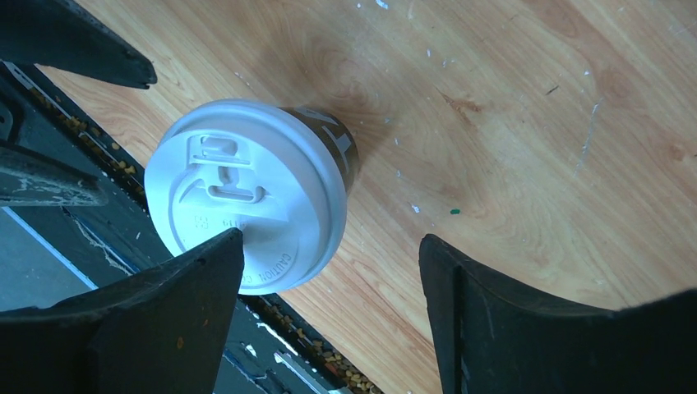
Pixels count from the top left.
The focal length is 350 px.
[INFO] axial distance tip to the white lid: 1 centimeter
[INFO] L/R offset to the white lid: left: 3 centimeters
